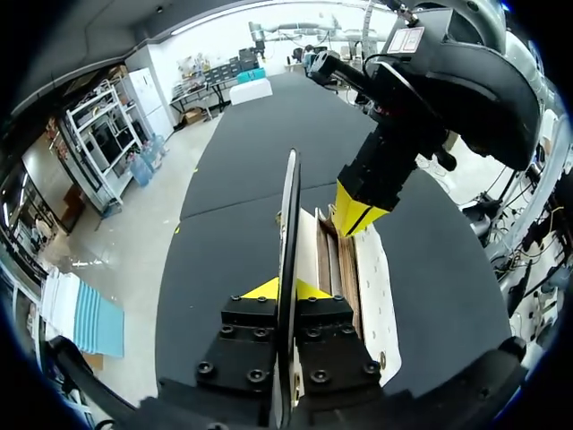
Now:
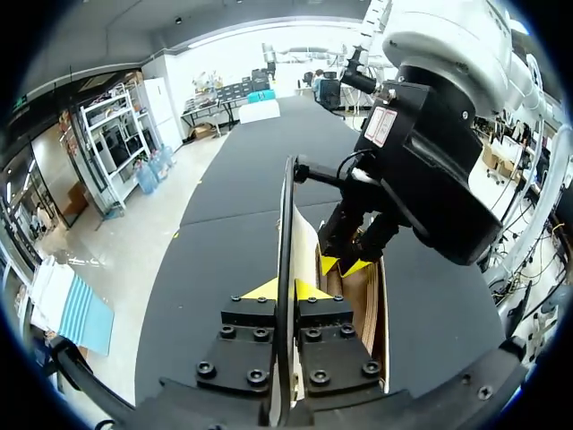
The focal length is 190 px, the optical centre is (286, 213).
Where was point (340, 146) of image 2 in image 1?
[335, 120]
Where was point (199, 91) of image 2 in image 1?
[186, 77]
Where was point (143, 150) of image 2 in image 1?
[135, 143]
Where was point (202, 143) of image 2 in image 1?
[194, 128]
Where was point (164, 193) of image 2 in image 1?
[160, 182]
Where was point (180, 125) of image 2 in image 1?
[170, 113]
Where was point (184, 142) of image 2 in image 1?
[176, 129]
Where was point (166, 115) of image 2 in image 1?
[154, 104]
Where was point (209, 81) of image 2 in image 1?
[195, 65]
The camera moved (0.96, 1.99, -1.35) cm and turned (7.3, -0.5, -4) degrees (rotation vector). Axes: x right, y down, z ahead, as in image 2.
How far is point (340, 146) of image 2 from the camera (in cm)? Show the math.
Match in image 1: (335, 120)
Lens distortion: too large to triangulate
Estimated depth ≈ 73.1 cm
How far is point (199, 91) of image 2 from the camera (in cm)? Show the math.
Match in image 1: (186, 77)
Lens distortion: too large to triangulate
Estimated depth ≈ 425.1 cm
